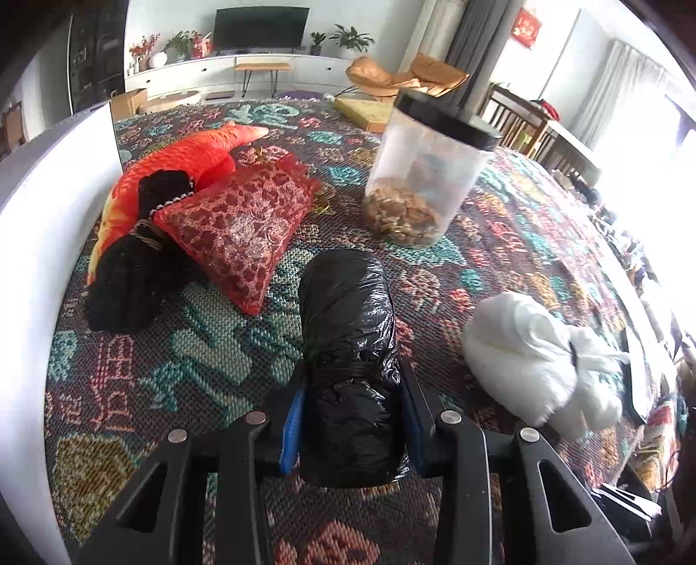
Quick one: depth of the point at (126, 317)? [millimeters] 116 mm
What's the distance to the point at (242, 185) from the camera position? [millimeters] 146 mm
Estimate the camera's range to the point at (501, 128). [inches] 68.0 in
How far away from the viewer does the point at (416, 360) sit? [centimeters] 16.9 cm
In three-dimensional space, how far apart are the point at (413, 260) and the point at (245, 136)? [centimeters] 22.4 cm
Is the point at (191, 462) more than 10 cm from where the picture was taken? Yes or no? no
